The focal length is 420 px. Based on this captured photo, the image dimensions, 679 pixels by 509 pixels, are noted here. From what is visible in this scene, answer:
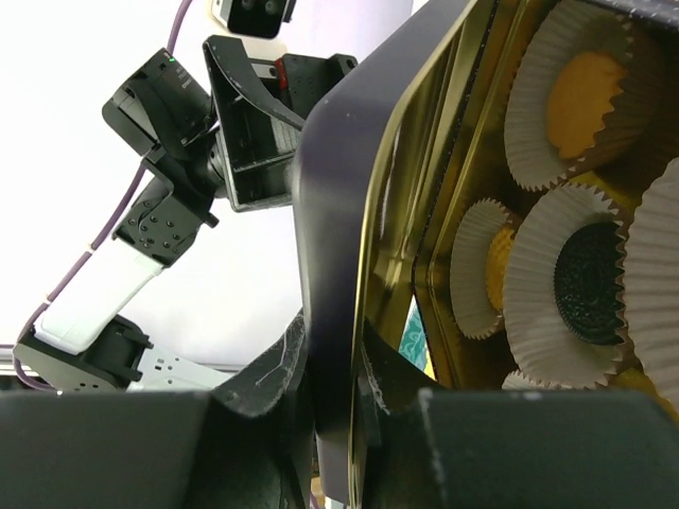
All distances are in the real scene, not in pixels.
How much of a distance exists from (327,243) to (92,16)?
692 millimetres

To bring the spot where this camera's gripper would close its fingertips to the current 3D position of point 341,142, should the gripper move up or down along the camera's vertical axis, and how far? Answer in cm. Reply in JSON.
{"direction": "up", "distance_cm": 4.2}

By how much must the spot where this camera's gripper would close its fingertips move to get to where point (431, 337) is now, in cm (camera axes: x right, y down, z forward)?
(5.5, 2.6, 8.8)

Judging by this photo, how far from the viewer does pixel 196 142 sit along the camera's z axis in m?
0.33

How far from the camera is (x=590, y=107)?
0.500 feet

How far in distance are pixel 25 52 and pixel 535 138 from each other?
727 millimetres

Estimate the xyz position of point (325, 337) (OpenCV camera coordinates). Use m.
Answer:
(-0.003, 0.019, 0.096)

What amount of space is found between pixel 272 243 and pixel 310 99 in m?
0.54

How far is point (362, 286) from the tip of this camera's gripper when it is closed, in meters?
0.06

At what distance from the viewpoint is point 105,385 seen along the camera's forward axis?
45.9 cm

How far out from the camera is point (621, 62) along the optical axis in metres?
0.14

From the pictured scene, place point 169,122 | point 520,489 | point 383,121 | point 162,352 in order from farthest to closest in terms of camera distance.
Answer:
point 162,352
point 169,122
point 383,121
point 520,489

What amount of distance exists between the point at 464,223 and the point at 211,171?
203mm

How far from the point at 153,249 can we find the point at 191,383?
0.756 feet

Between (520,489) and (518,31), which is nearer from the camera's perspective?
(520,489)

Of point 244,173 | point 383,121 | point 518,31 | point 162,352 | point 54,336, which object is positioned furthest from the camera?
point 162,352

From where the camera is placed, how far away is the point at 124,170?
0.70 metres

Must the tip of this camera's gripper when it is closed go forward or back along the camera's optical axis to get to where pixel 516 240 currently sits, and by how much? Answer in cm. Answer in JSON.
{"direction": "forward", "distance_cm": 3.5}

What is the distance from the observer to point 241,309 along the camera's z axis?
34.70 inches

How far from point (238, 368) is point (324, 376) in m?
0.91

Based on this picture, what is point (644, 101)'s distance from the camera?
5.50 inches

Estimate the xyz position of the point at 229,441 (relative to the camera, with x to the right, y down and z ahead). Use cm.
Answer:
(-1.1, 1.9, 4.2)

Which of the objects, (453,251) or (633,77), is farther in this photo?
(453,251)

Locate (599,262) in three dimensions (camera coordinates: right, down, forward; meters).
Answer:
(0.095, 0.003, 0.149)

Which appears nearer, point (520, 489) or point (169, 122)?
point (520, 489)

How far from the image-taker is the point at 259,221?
0.78m

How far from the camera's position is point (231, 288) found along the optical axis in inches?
33.67
